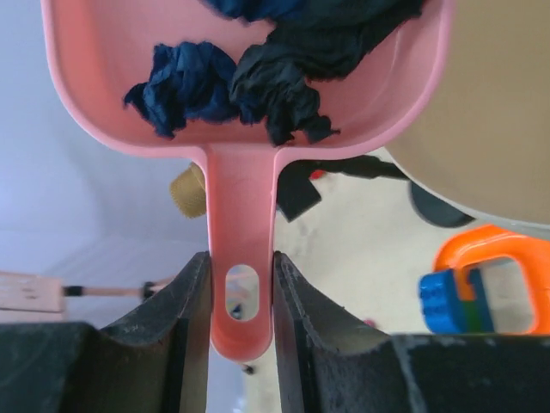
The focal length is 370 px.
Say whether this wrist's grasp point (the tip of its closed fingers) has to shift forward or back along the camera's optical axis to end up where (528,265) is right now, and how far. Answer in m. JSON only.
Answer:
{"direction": "forward", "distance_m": 0.181}

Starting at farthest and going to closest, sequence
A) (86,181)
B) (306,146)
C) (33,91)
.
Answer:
(86,181) → (33,91) → (306,146)

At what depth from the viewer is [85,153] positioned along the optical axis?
70.1 cm

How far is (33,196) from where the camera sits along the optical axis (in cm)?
80.9

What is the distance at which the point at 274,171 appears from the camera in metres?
0.140

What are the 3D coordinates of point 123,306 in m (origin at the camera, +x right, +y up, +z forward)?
(-0.413, -0.273, 0.981)

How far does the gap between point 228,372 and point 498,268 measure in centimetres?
83.6

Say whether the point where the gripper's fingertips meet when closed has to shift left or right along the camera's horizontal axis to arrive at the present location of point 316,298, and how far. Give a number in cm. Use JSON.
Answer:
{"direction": "right", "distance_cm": 2.4}

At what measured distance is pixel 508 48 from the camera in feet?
0.711

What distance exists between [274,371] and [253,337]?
0.725 metres

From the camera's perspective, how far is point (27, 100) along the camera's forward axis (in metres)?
0.593

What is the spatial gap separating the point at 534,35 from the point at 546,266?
190mm

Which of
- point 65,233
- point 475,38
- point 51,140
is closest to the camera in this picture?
point 475,38

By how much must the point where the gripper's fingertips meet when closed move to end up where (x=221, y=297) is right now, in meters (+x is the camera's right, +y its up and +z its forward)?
(-0.007, -0.006, -0.007)

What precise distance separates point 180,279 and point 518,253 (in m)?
0.333

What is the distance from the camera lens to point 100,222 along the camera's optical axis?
3.117 ft

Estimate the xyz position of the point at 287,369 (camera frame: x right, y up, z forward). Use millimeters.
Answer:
(3, -38, 88)

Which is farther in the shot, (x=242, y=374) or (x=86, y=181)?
(x=242, y=374)

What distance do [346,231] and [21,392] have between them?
619mm

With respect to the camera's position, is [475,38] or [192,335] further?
[475,38]

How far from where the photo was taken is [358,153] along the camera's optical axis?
135 millimetres

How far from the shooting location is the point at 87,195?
32.84 inches

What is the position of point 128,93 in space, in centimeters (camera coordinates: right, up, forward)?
(-6.1, 4.7, 15.1)

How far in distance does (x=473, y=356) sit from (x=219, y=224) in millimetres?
114

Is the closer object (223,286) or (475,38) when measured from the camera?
(223,286)

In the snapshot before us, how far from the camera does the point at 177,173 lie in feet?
2.574

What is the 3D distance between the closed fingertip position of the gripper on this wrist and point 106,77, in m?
0.099
